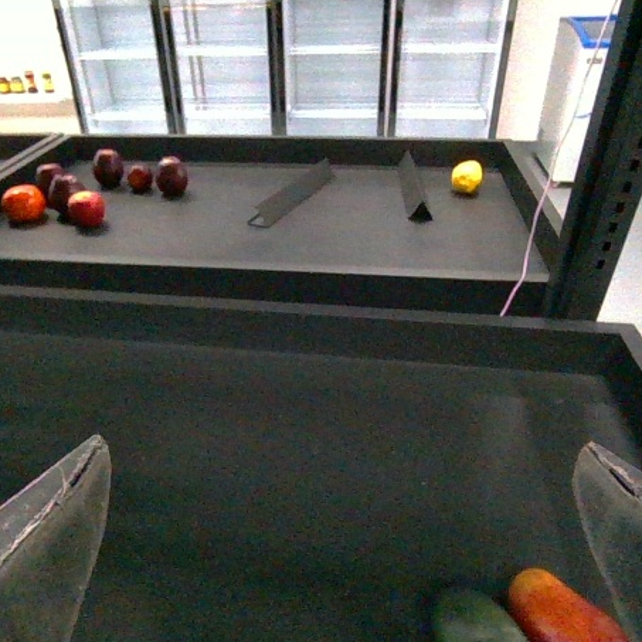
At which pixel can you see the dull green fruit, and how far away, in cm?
(479, 632), 44.3 cm

